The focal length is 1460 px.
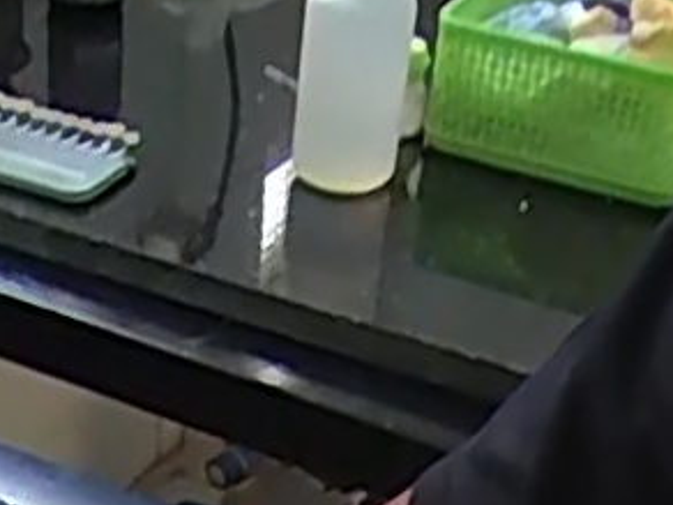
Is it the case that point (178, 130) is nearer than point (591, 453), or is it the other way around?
point (591, 453)

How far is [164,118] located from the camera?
1269 mm

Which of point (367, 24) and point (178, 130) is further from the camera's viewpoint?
point (178, 130)

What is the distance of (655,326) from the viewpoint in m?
0.357

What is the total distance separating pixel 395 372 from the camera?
22.46 inches

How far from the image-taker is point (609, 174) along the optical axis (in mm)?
697

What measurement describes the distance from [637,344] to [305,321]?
0.248 metres

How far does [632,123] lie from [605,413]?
35.8 centimetres

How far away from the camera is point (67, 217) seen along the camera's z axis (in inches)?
24.97

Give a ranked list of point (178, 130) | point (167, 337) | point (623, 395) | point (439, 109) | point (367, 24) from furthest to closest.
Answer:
1. point (178, 130)
2. point (439, 109)
3. point (367, 24)
4. point (167, 337)
5. point (623, 395)

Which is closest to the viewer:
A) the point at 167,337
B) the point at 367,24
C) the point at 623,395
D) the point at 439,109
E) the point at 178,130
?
the point at 623,395

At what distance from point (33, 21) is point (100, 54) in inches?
7.54

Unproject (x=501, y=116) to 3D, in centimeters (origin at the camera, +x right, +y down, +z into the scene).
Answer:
(7.8, -6.5, 71.3)

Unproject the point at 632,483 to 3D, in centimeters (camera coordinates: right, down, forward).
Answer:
(6.8, 5.3, 34.1)

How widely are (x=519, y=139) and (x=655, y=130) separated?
63mm

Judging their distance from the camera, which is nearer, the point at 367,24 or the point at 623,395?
the point at 623,395

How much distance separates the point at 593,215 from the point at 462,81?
0.308ft

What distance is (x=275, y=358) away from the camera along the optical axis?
57.9cm

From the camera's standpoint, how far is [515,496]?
362mm

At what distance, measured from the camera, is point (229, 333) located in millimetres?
590

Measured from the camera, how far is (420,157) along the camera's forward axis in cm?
73.8

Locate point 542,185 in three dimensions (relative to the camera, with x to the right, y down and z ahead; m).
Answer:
(0.097, -0.031, 0.705)

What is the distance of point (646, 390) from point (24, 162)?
0.387 metres
